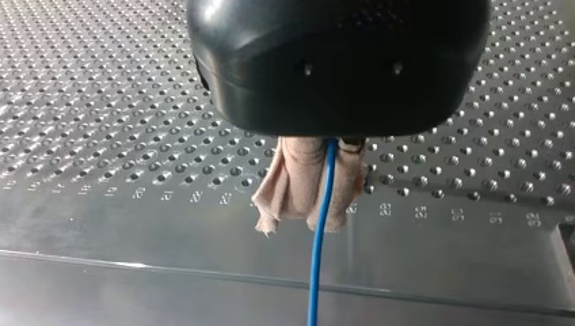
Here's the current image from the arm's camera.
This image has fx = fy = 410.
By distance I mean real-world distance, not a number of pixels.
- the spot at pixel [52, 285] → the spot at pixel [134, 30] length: 31.4 centimeters
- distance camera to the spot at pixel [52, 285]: 22.7 centimeters
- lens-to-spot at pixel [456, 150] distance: 27.2 centimeters
